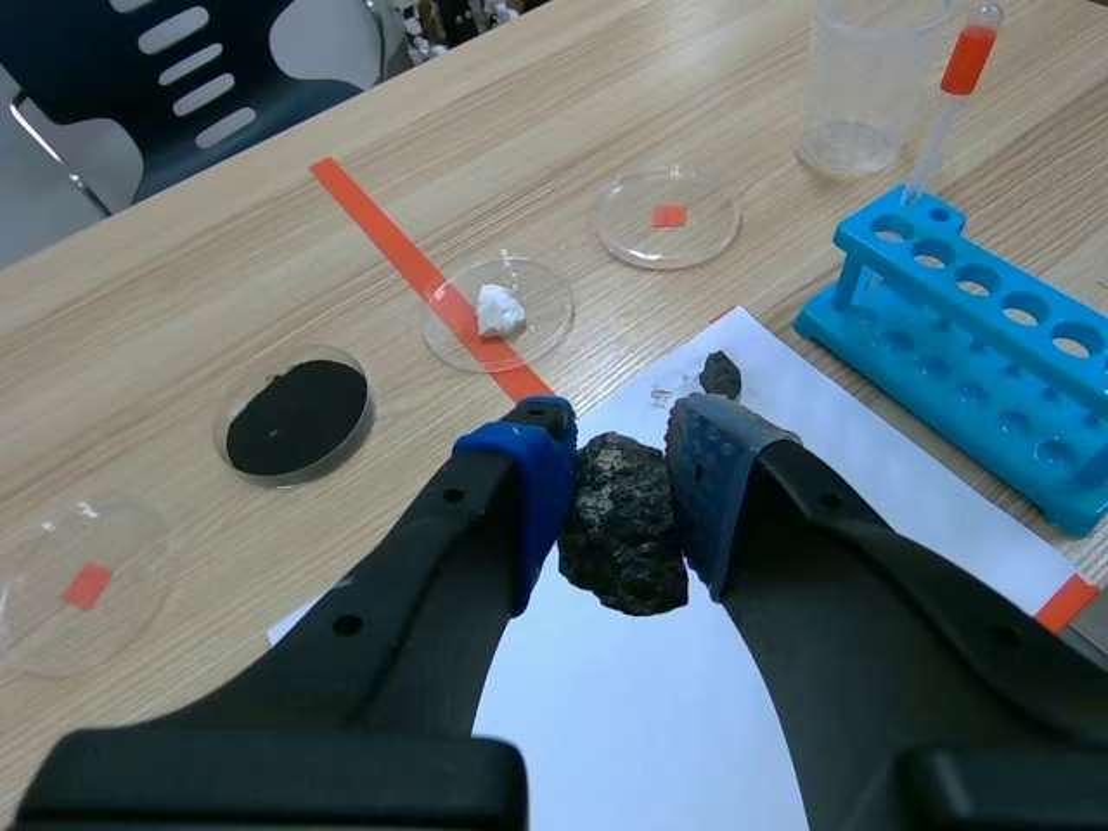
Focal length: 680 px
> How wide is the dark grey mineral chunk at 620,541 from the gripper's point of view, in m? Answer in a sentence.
To grasp the dark grey mineral chunk at 620,541, the gripper must open about 0.022 metres.
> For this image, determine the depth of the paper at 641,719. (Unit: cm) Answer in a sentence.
The paper at 641,719 is at a depth of 27.6 centimetres.
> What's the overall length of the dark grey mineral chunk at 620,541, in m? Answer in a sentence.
Along its longest axis, the dark grey mineral chunk at 620,541 measures 0.037 metres.
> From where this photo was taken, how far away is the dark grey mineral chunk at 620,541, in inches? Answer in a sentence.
The estimated depth of the dark grey mineral chunk at 620,541 from the camera is 5.3 inches.
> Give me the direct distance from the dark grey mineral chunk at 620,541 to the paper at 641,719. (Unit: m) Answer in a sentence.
The vector from the dark grey mineral chunk at 620,541 to the paper at 641,719 has a length of 0.172 metres.
